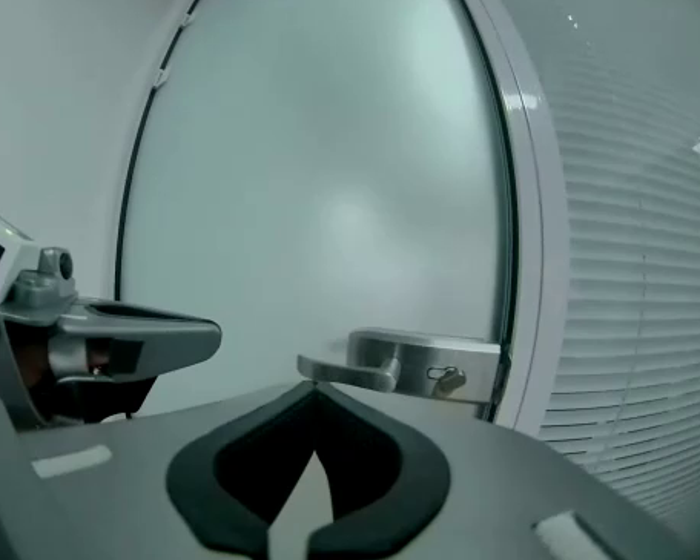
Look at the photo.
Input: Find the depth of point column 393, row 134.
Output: 0.272 m.
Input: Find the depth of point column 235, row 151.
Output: 0.351 m.
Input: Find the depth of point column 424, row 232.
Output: 0.265 m.
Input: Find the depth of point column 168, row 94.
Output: 0.436 m.
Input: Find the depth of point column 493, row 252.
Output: 0.242 m.
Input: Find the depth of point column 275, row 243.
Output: 0.324 m.
